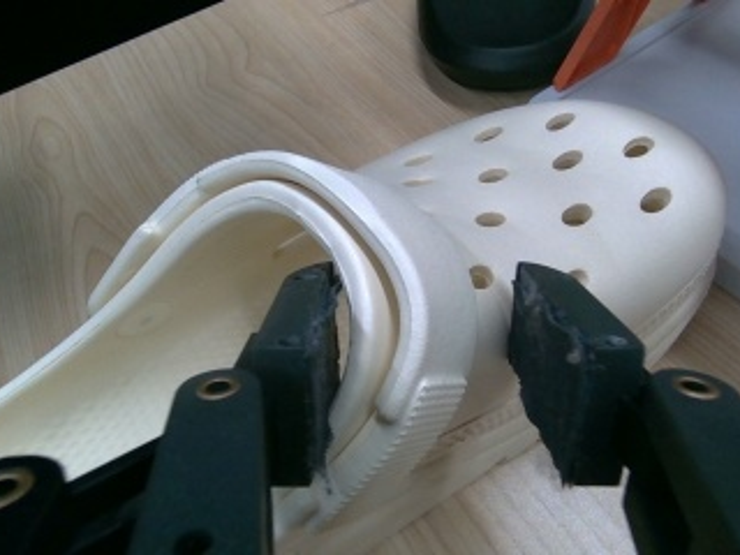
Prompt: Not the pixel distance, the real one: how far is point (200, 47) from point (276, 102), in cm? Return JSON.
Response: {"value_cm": 8.8}

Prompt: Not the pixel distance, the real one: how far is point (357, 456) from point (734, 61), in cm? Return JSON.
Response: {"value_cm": 27.4}

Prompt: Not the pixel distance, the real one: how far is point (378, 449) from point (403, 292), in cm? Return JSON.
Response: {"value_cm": 2.6}

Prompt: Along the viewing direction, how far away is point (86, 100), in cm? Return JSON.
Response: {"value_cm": 30.8}

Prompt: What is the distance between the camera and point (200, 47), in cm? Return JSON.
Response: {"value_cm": 32.3}

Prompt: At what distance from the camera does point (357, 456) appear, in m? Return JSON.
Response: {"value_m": 0.082}

